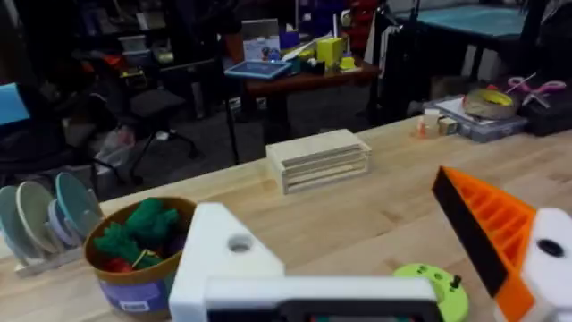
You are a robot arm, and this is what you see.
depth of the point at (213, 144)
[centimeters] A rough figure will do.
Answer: Around 279 centimeters.
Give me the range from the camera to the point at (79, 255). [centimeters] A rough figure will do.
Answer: Close to 50 centimeters.
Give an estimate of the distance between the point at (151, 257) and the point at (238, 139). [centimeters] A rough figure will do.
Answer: 243 centimeters
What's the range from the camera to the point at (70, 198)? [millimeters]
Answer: About 484 millimeters.
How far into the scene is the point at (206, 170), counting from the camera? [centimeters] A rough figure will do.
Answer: Roughly 243 centimeters.
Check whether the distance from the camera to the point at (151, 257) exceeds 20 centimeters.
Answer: yes
